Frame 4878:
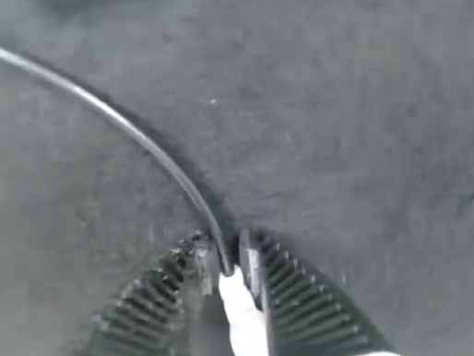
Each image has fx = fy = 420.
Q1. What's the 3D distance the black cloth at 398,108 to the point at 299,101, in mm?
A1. ~26 mm

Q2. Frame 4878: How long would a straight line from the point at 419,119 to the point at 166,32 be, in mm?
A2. ~67 mm

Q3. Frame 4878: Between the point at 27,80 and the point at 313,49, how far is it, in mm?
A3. ~67 mm

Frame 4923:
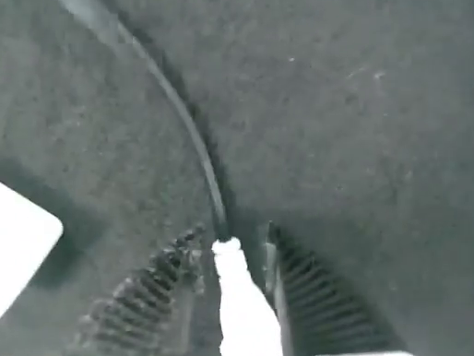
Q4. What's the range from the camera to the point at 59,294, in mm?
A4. ~140 mm

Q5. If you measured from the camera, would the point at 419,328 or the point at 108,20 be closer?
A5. the point at 108,20

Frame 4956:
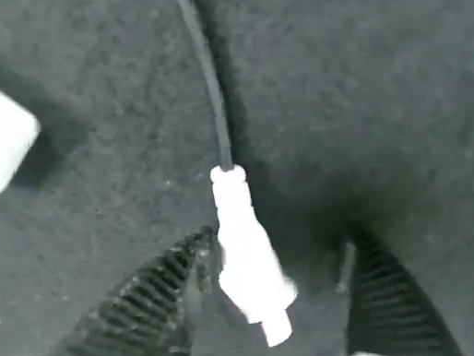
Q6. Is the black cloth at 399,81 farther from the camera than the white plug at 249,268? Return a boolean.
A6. false

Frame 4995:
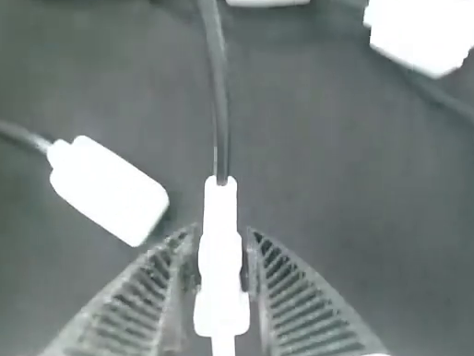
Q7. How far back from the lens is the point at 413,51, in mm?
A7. ~231 mm

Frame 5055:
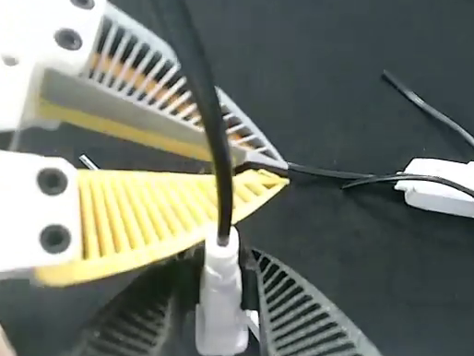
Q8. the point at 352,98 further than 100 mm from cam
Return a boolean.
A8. true

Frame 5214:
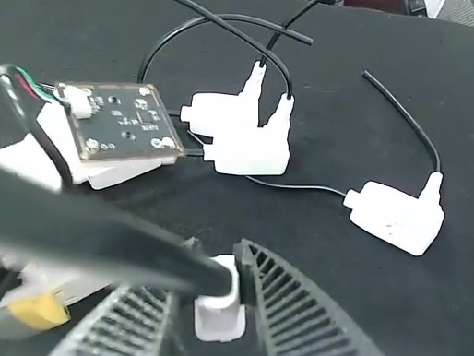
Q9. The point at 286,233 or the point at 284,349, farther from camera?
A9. the point at 286,233

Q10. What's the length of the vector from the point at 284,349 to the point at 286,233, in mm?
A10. ~175 mm

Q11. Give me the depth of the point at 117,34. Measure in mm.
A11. ~369 mm

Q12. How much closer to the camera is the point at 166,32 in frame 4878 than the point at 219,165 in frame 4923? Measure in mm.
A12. 36 mm

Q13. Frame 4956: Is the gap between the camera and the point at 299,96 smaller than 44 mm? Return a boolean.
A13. false

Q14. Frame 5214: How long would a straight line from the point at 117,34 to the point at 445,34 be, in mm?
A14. ~290 mm

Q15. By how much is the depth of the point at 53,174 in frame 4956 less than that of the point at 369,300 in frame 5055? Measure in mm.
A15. 117 mm

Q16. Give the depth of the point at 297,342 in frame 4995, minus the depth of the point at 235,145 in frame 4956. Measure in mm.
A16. -23 mm

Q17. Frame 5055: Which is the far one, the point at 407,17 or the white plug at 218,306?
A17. the point at 407,17

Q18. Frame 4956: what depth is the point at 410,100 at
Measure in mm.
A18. ~97 mm

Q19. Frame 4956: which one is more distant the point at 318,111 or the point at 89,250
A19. the point at 89,250

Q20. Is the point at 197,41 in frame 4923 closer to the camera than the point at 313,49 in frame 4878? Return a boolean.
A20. false

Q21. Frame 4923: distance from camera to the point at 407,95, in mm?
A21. ~129 mm

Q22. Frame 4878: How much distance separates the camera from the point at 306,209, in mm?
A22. ~118 mm

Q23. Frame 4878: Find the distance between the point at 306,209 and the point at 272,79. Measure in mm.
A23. ~38 mm

